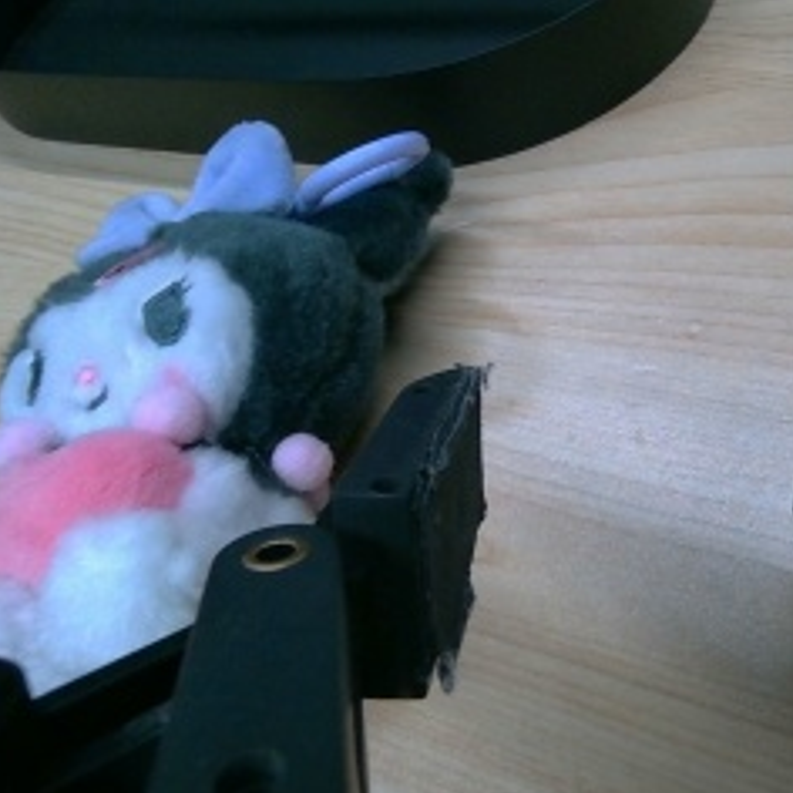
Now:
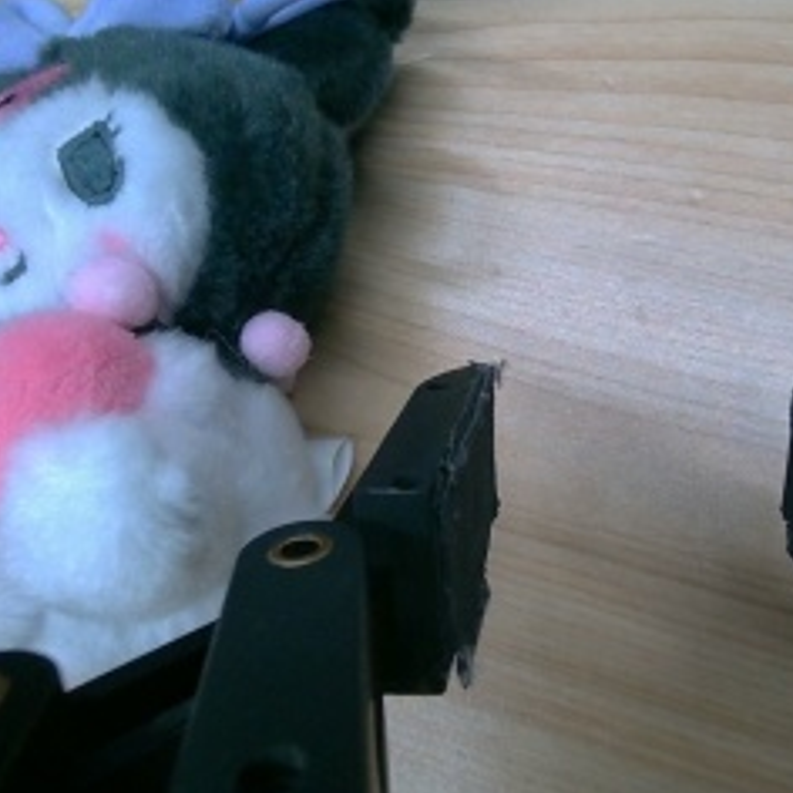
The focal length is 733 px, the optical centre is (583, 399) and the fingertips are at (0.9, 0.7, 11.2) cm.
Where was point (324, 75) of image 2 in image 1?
[366, 241]
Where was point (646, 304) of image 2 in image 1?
[645, 428]
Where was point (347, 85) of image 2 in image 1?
[384, 248]
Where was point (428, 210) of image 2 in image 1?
[455, 349]
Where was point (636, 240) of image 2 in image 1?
[638, 370]
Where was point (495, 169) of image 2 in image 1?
[516, 314]
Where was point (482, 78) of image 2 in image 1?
[510, 239]
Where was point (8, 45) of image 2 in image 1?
[127, 230]
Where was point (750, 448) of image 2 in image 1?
[739, 563]
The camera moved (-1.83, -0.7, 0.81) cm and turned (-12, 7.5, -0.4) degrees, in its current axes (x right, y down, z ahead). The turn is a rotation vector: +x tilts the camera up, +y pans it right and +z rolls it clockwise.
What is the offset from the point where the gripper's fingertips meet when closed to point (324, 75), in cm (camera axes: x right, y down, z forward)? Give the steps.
In image 1: (366, 241)
Lens distortion: small
Without the rotation = (366, 241) rotated by (12, -7.5, 0.4) degrees = (237, 55)
Parallax in x = 237 − 324 = -87 px
Pixels from centre = 237 − 583 = -346 px
Depth = (focal length × move right − pixels from centre × move ahead) ÷ parallax = (733 × (-1.83) − (-346) × 0.81) ÷ (-87) = (-1341.39 − (-280.26)) ÷ (-87) = -1061.13 ÷ (-87) = 12.2 cm
Right of the camera = (x − centre x) × depth ÷ focal length = (324 − 583) × 12.2 ÷ 733 = -4.3 cm
Down from the camera = (y − centre y) × depth ÷ focal length = (75 − 399) × 12.2 ÷ 733 = -5.4 cm
From the fingertips = (right, down, depth) − fingertips = (-4.3, -5.4, 12.2) − (0.9, 0.7, 11.2) = (-5.2, -6.1, 1.0) cm
Would closing now pinch that exact spot? no
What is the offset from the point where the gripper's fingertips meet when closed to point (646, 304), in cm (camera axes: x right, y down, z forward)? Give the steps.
In image 1: (645, 428)
Lens distortion: small
Without the rotation = (645, 428) rotated by (12, -7.5, 0.4) degrees = (549, 273)
Parallax in x = 549 − 646 = -97 px
Pixels from centre = 549 − 583 = -34 px
Depth = (focal length × move right − pixels from centre × move ahead) ÷ parallax = (733 × (-1.83) − (-34) × 0.81) ÷ (-97) = (-1341.39 − (-27.54)) ÷ (-97) = -1313.85 ÷ (-97) = 13.5 cm
Right of the camera = (x − centre x) × depth ÷ focal length = (646 − 583) × 13.5 ÷ 733 = 1.2 cm
Down from the camera = (y − centre y) × depth ÷ focal length = (304 − 399) × 13.5 ÷ 733 = -1.7 cm
From the fingertips = (right, down, depth) − fingertips = (1.2, -1.7, 13.5) − (0.9, 0.7, 11.2) = (0.3, -2.4, 2.3) cm
Would closing now pinch that exact spot? no
